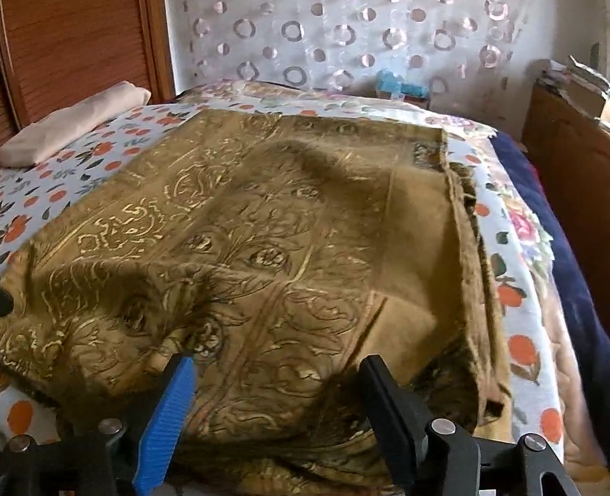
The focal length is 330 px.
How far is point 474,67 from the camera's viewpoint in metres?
1.632

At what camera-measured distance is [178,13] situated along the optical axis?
176.5 centimetres

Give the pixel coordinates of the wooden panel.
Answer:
(9,17)

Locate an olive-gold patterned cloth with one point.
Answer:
(279, 244)

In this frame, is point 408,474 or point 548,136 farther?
point 548,136

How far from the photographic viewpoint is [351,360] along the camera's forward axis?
123 mm

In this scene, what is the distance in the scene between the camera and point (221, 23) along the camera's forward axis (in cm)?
179.2

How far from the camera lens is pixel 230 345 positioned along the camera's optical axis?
0.416 ft

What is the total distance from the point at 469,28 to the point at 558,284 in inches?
65.13

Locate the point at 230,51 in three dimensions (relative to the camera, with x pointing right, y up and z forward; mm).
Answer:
(-465, 1320, 1921)

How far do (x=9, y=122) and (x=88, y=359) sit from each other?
953 mm

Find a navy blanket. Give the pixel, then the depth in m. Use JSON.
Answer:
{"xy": [564, 287], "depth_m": 0.627}

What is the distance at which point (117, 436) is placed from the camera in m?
0.064

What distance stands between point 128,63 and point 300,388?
53.85 inches

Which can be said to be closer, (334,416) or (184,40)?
(334,416)

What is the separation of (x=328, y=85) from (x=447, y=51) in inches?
31.14

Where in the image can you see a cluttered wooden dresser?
(602, 211)

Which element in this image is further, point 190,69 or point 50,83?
point 190,69

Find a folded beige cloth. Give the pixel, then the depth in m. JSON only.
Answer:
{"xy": [74, 125], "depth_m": 0.405}

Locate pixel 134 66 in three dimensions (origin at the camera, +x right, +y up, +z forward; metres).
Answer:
(-0.650, 0.735, 1.062)

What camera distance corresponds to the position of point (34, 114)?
675 millimetres

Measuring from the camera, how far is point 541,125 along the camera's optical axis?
60.05 inches
